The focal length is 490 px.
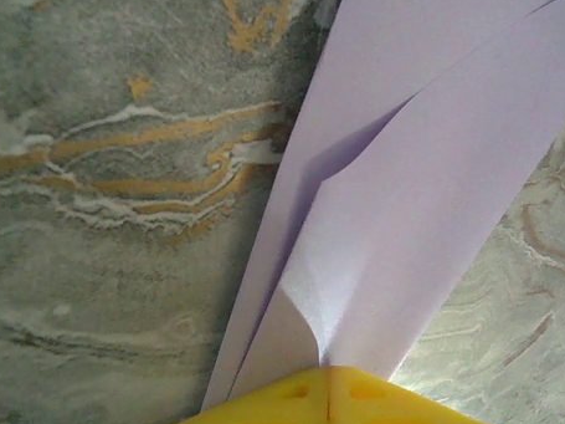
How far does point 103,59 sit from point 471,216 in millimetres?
79

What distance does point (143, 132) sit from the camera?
0.196ft

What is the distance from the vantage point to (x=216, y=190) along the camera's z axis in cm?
6.8

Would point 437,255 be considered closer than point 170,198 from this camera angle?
No

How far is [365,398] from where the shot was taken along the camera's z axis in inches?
2.97

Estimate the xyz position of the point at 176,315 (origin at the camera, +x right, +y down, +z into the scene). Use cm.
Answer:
(-1.5, 1.5, 7.1)

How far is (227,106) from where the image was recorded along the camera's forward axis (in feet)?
0.212

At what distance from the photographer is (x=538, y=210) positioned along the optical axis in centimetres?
12.0

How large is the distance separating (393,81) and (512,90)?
0.033 m

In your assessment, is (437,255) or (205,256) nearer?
(205,256)

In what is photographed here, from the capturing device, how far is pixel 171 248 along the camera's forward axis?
0.219 ft

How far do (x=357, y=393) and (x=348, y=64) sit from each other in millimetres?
52

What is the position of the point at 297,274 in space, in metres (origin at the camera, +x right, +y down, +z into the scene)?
(0.003, 0.010, 0.079)

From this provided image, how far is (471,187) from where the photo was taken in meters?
0.099

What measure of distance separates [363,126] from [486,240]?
0.166ft

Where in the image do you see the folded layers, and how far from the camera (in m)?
(436, 124), 0.086 m

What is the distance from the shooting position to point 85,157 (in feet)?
0.187

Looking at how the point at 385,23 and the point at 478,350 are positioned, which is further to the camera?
the point at 478,350
